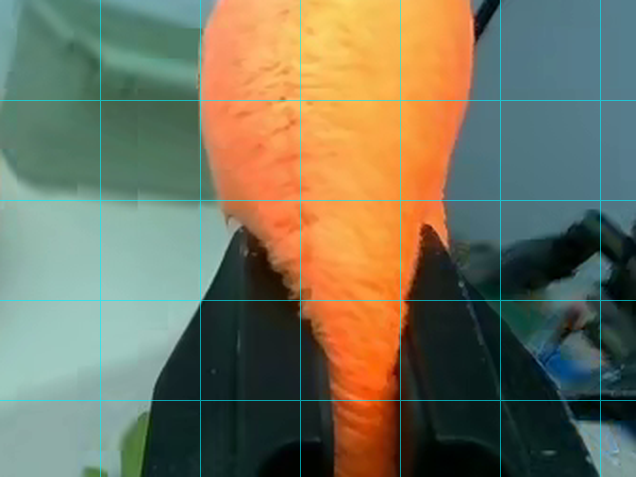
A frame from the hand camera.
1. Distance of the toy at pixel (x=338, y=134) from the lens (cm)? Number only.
7.0
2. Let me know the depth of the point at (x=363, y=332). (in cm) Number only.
6.6
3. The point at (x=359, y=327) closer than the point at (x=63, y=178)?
Yes.
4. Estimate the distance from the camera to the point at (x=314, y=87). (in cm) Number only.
7.0
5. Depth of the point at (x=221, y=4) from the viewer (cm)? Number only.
8.4
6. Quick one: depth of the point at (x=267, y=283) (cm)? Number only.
7.1
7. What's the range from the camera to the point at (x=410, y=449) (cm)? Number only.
6.3
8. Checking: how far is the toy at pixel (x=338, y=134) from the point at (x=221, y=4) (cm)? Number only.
2.6
